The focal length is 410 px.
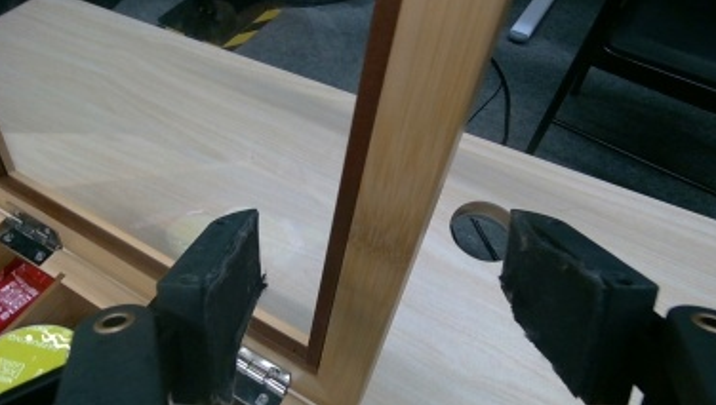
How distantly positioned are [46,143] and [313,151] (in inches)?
8.82

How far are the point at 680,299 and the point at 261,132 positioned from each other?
32.3cm

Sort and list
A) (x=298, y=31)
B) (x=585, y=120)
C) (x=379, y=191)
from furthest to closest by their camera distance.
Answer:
(x=298, y=31) → (x=585, y=120) → (x=379, y=191)

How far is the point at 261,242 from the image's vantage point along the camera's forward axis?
0.29 metres

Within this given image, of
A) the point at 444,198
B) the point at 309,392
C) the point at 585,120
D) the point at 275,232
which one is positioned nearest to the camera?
the point at 309,392

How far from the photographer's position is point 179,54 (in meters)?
0.41

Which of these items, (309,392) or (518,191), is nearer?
(309,392)

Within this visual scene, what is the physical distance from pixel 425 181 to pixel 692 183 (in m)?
1.31

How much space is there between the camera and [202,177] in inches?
12.53

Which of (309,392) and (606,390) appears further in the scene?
(309,392)

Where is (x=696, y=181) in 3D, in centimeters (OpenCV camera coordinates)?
(87.3, -5.4, 108.9)

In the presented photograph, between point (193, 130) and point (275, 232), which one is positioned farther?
point (193, 130)

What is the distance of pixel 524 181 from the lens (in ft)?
1.06

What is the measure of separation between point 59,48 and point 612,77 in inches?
59.71

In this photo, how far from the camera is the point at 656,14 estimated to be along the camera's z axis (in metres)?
0.83

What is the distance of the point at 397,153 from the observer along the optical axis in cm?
9.4

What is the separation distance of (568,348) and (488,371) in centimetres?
18.6

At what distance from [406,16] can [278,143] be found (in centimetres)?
27.1

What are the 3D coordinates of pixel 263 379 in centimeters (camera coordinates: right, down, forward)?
(-3.9, 7.2, 16.5)

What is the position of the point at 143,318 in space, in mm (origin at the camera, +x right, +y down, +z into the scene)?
(-33, 18, 62)

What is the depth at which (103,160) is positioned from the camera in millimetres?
326

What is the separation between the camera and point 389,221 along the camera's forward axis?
4.10 inches

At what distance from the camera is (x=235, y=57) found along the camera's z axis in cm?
40.6
